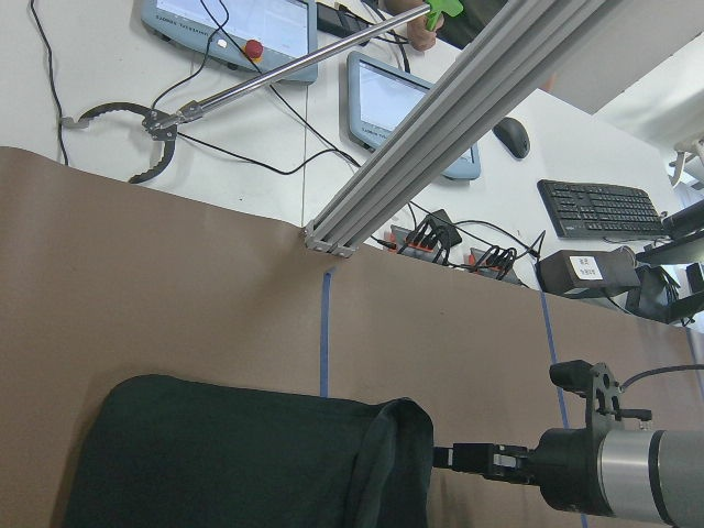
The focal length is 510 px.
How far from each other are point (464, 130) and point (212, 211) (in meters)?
0.312

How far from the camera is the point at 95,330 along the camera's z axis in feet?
1.629

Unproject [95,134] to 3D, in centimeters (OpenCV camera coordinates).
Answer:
(-35.2, -18.1, 69.9)

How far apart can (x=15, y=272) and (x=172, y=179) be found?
286 mm

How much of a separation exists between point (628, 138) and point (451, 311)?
3.688 feet

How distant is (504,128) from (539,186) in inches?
6.09

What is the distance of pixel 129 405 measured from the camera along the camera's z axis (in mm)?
469

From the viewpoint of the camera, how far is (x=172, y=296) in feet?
1.798

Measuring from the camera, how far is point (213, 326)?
0.557 metres

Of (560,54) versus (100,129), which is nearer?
(560,54)

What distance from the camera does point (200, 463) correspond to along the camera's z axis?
482mm

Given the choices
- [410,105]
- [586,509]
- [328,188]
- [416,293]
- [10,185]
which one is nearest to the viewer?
[586,509]

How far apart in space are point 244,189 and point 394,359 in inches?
13.63

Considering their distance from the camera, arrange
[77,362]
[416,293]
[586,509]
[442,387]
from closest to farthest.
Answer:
1. [586,509]
2. [77,362]
3. [442,387]
4. [416,293]

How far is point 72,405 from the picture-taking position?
0.462 m

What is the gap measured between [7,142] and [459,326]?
0.641 metres

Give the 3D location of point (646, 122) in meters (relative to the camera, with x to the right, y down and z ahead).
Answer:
(1.310, -0.644, 2.275)

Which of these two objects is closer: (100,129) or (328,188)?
(100,129)

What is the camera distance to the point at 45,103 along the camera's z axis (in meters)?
0.683

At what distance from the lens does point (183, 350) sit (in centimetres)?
53.0

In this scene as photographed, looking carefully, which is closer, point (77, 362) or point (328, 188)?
point (77, 362)

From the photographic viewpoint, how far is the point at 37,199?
1.710ft

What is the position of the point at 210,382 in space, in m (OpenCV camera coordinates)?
(-0.147, 0.120, 0.531)
